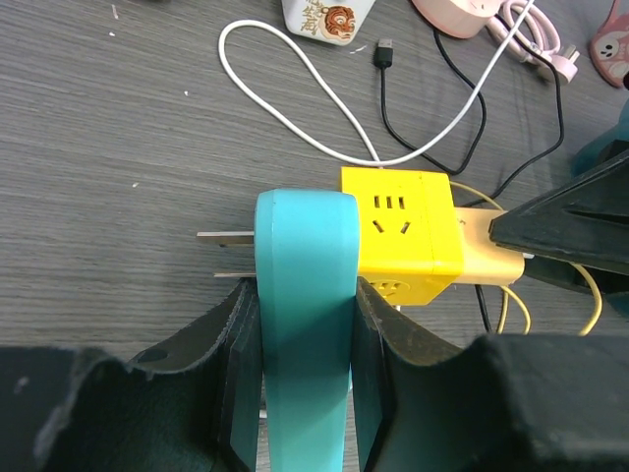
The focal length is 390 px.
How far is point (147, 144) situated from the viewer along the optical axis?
22.9cm

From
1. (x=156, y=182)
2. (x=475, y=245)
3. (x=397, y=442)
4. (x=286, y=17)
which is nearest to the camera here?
(x=397, y=442)

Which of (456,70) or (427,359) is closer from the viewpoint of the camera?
(427,359)

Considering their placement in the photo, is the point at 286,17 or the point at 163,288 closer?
the point at 163,288

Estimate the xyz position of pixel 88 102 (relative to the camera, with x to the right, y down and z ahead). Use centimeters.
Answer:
(-13.1, -7.8, 22.1)

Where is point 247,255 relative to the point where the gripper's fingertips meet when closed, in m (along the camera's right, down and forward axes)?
(-0.038, -0.008, 0.087)

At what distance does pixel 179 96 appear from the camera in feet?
0.81

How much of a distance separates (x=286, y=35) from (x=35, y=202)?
0.684ft

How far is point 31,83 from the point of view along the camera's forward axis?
211mm

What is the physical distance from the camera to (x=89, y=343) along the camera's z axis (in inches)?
7.46

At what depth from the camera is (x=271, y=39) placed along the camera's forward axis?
29.2 cm

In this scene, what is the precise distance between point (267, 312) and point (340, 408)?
54mm

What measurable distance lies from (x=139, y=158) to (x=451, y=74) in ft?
0.99

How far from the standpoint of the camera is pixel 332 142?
0.29 metres

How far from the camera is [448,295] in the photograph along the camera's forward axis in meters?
0.29

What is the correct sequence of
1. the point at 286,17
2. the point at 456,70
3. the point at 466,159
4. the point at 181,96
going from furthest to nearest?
the point at 456,70
the point at 466,159
the point at 286,17
the point at 181,96

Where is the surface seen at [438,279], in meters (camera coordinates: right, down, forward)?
(0.061, 0.020, 0.189)

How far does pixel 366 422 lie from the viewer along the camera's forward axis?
3.92 inches

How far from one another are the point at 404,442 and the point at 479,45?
45.1cm

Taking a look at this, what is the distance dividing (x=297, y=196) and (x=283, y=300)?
3.2 cm

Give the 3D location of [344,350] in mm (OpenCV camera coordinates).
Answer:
(10, 38, 130)

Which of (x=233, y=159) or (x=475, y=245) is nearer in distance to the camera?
(x=475, y=245)

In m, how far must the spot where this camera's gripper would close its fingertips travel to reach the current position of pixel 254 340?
0.04

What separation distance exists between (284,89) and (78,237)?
17.0cm

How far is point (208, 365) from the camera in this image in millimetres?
66

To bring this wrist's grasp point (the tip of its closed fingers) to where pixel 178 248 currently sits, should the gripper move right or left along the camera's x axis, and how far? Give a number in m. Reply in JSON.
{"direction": "left", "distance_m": 0.075}

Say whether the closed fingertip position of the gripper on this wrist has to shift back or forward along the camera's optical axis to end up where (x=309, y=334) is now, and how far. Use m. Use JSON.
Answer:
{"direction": "back", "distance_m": 0.025}
